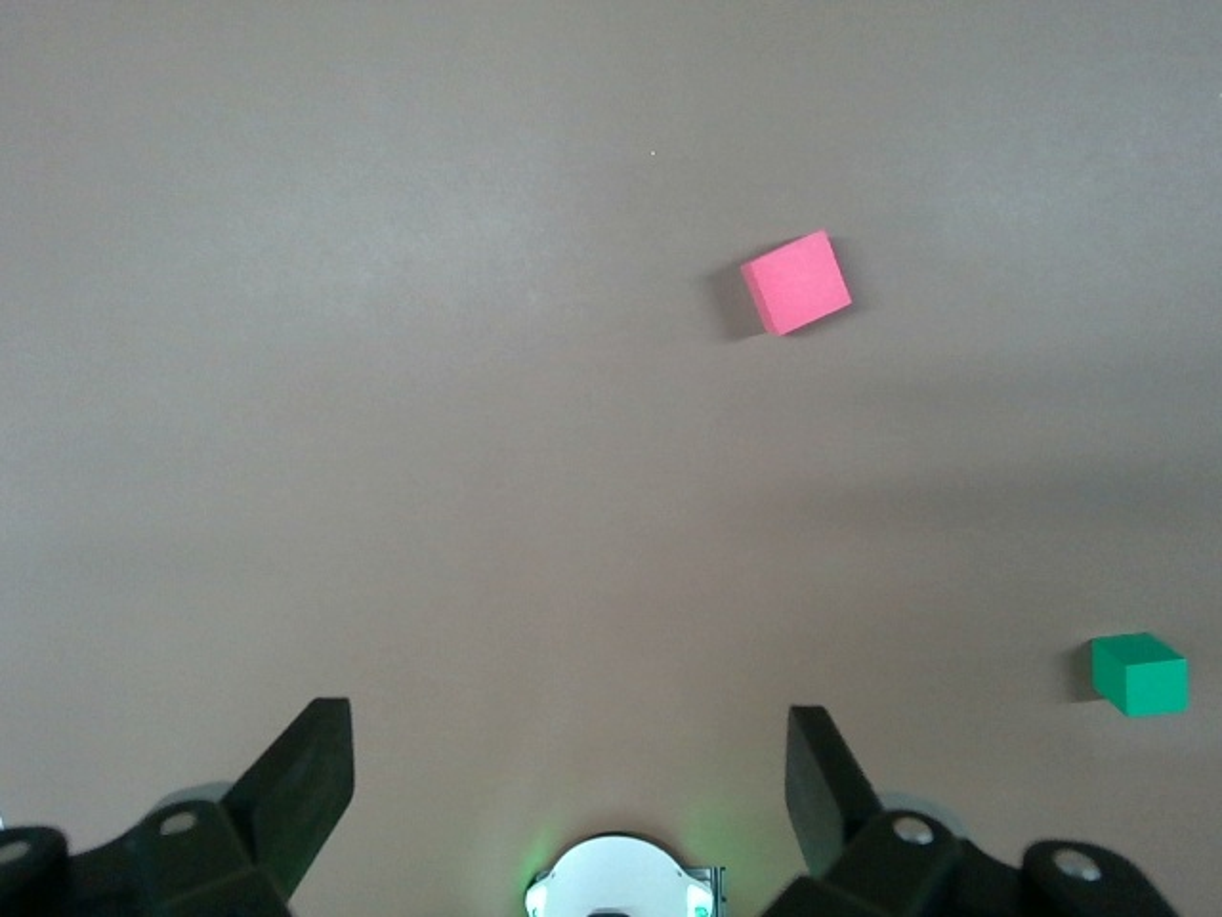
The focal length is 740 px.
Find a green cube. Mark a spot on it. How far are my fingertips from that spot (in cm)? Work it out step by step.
Where the fingertips would meet: at (570, 746), depth ≈ 16.4 cm
Green cube: at (1138, 671), depth ≈ 61.8 cm
Ahead = object depth - fingertip depth = 61.8 - 16.4 = 45.4 cm
Right of the fingertips ≈ 45.0 cm
Down from the fingertips ≈ 11.0 cm
Total distance = √(ahead² + right² + down²) = √(45.4² + 45.0² + 11.0²) = 64.9 cm
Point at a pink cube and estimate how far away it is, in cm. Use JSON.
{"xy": [795, 283], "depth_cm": 55.4}
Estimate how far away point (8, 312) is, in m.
0.651
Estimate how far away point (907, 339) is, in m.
0.614
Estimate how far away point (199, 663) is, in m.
0.720
